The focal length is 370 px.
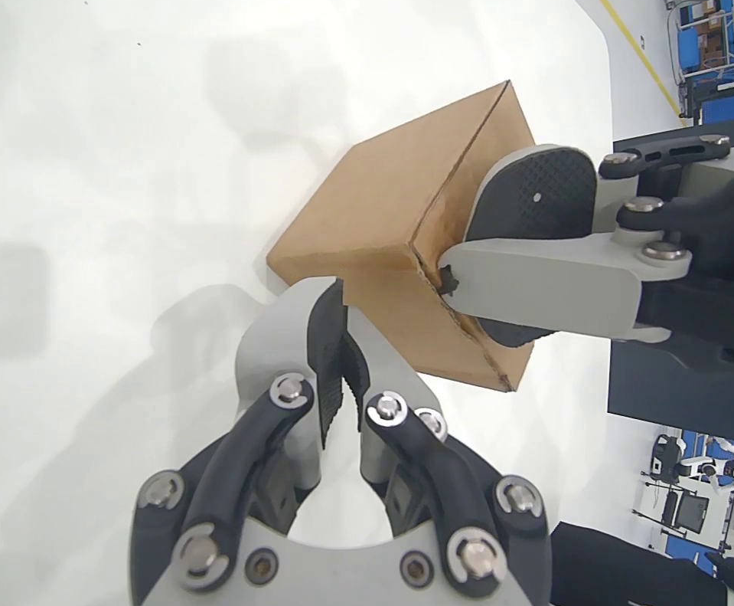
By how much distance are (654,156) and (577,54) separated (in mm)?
401

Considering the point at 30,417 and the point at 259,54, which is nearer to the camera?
the point at 30,417

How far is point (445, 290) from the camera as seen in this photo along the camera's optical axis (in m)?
0.110

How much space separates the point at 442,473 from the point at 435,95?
234 mm

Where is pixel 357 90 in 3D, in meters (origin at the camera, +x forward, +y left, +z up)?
(0.191, 0.005, 0.111)

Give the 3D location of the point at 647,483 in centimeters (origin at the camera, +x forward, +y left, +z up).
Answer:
(455.8, -351.1, -224.5)

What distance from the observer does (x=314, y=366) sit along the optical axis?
0.313 feet

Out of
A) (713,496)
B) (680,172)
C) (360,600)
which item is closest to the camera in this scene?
(360,600)

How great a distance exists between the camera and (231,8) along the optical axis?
0.468ft

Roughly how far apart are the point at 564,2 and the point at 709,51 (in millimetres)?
7225

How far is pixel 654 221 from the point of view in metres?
0.083

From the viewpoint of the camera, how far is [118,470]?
0.389 ft

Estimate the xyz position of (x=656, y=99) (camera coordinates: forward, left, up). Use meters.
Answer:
(3.973, -3.112, 2.181)

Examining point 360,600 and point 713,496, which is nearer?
point 360,600

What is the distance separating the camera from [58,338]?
10.6cm

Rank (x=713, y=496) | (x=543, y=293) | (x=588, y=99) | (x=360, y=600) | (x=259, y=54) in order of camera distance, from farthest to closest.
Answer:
(x=713, y=496) > (x=588, y=99) > (x=259, y=54) > (x=543, y=293) > (x=360, y=600)

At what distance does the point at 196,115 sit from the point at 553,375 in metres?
0.399

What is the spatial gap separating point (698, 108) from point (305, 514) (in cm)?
735.8

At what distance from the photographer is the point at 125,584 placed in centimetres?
11.9

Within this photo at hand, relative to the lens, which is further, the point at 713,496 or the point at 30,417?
the point at 713,496

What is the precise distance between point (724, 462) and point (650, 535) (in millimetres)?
1444

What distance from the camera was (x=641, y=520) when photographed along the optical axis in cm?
444.9

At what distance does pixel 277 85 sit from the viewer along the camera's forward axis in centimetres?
15.9
